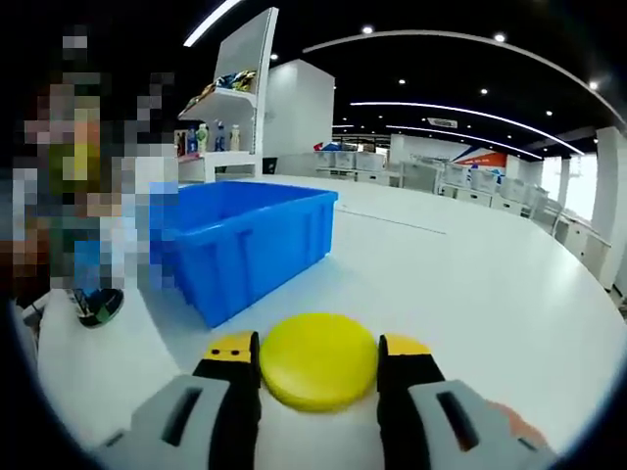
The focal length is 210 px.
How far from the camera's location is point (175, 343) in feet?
0.330

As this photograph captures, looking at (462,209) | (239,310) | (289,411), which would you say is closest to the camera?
(289,411)

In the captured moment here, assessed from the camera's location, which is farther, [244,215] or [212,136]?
[212,136]

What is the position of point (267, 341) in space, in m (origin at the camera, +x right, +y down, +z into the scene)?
(-0.029, 0.055, 0.096)

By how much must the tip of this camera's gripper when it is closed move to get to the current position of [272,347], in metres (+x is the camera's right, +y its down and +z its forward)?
(-0.037, 0.002, -0.035)

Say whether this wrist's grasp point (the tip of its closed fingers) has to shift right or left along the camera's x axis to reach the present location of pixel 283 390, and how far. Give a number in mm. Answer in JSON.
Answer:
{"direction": "left", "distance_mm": 29}

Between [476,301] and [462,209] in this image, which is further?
[462,209]

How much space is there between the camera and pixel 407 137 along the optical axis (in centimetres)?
565.1

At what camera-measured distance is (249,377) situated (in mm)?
62

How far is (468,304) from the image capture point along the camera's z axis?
5.95 inches

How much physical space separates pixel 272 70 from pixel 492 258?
11.868ft

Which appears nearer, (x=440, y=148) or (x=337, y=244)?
(x=337, y=244)

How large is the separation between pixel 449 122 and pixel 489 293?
21.495ft

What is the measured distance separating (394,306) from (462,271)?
12.3 cm

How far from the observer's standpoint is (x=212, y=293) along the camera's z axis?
110mm

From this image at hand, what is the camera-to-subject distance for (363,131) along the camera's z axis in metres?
5.431

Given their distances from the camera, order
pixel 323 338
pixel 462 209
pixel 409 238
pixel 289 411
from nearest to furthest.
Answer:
pixel 289 411, pixel 323 338, pixel 409 238, pixel 462 209

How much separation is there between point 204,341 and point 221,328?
1.7 centimetres

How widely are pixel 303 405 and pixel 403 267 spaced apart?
0.184 metres

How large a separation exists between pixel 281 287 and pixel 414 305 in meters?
0.118

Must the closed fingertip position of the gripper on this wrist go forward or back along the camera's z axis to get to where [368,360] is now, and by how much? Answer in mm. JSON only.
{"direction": "back", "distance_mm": 40}

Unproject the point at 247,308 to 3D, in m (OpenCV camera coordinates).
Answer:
(-0.060, 0.057, 0.147)

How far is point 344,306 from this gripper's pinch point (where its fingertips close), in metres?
0.030

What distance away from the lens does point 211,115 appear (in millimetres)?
1122

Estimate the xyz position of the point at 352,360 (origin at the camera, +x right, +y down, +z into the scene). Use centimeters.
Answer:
(1.4, 6.2, 8.8)

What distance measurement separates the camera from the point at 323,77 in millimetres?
2796

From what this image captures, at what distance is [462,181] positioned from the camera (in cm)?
173.8
